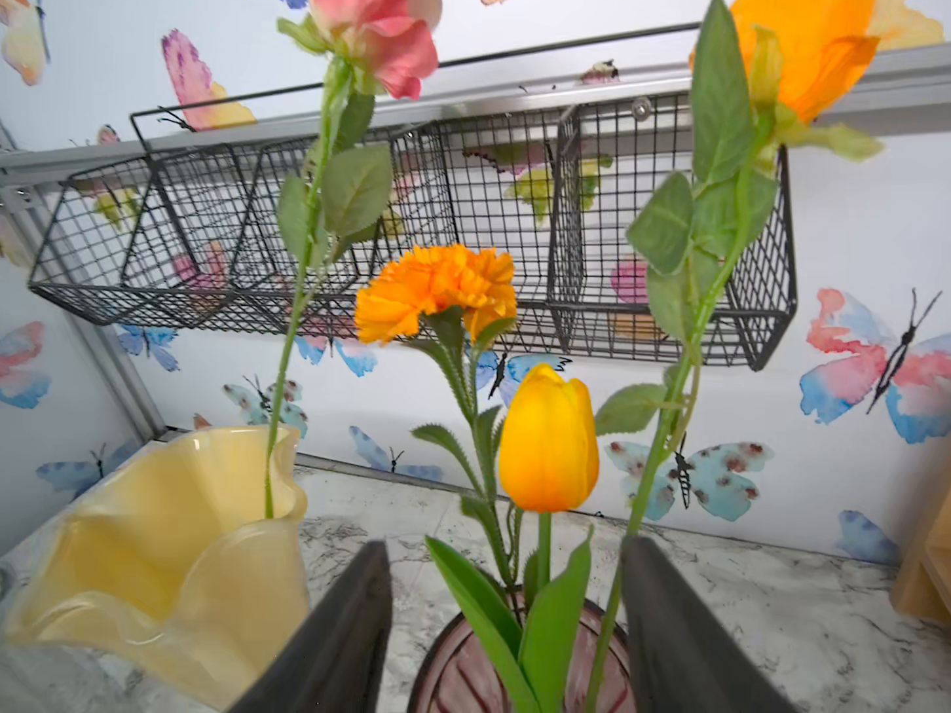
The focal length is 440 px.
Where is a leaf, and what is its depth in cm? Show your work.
Pixel: (717, 95)
Edge pixels: (691, 87), (747, 85)
Apparent size = √((747 − 691)² + (87 − 85)²) = 56 px
Actual size ≈ 2.0 cm
Depth = focal length × actual size ÷ apparent size = 440 × 2.0 ÷ 56 = 15.7 cm
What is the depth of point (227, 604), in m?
0.24
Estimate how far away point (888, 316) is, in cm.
34.7
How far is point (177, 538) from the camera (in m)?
0.29
